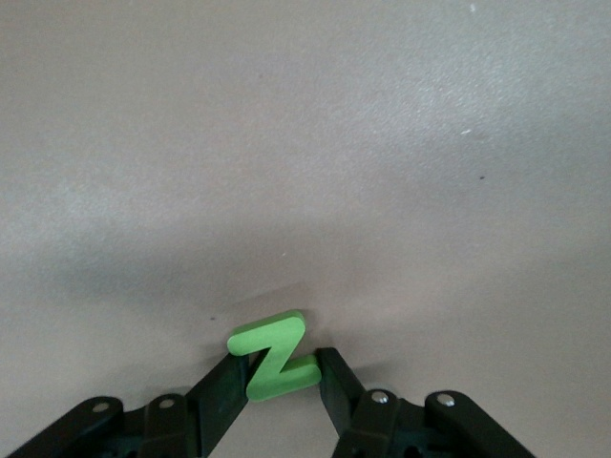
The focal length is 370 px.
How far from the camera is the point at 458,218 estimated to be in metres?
0.147

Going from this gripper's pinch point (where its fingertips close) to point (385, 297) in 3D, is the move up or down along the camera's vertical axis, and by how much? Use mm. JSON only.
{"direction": "up", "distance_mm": 33}

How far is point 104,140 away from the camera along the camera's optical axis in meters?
0.143

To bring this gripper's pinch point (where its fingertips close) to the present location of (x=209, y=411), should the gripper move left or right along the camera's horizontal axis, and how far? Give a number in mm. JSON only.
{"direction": "left", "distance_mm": 20}

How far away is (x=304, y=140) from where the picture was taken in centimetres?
14.3

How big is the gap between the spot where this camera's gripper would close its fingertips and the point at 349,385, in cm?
4.8

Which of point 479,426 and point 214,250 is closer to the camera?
point 479,426

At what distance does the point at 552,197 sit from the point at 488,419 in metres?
0.094

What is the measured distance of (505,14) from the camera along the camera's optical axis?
139mm

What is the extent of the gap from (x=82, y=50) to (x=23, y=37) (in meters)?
0.022

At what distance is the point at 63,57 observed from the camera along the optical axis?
140mm

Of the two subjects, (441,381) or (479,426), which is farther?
(441,381)

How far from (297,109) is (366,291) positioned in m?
0.077

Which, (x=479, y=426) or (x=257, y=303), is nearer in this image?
(x=479, y=426)

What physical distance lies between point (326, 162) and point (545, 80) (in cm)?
9.0

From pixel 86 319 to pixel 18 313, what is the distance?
0.028 m

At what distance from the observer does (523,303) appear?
15.0 cm

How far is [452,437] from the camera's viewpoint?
95mm

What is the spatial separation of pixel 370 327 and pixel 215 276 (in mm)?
67

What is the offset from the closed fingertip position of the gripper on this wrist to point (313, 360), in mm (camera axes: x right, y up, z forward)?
(13, 8, -16)

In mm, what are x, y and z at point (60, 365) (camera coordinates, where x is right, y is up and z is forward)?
(-104, -57, 154)

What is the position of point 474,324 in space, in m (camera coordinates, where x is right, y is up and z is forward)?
(0.069, -0.039, 0.151)

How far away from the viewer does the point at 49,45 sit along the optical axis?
0.140 meters

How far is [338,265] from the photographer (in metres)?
0.149

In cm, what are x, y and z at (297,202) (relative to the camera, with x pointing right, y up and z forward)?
(-0.4, 1.1, 14.6)
